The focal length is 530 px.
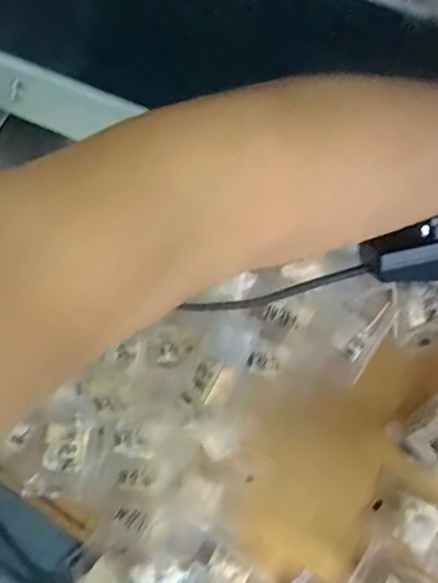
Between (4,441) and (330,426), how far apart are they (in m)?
0.246

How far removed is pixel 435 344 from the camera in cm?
41.9

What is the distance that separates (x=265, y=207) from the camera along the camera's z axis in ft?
0.580

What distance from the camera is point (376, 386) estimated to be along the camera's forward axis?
0.420 meters

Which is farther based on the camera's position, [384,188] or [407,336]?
[407,336]

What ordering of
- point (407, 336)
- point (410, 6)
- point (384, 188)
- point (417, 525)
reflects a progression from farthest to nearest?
1. point (407, 336)
2. point (417, 525)
3. point (410, 6)
4. point (384, 188)

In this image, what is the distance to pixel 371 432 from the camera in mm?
414

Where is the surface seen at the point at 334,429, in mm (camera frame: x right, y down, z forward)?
(92, 109, 419)

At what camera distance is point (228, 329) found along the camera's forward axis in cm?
35.4

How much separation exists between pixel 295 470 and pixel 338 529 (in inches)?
2.04

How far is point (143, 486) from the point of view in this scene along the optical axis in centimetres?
38.3

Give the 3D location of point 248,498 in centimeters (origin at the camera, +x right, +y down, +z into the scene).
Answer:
(2.3, 15.9, 41.0)

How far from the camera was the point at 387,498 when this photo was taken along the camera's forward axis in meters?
0.394

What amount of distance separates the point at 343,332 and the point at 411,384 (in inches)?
2.88

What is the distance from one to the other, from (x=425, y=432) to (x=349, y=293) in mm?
119

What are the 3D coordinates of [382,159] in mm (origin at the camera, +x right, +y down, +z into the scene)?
(59, -48, 187)

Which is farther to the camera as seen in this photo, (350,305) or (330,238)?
(350,305)

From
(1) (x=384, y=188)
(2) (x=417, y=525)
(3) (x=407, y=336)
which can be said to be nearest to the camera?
(1) (x=384, y=188)

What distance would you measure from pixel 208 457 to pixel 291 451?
0.067m

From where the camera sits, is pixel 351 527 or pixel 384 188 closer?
pixel 384 188

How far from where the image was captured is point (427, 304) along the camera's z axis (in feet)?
1.337

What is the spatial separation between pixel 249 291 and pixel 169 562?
20.0 cm

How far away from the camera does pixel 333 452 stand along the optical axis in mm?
416
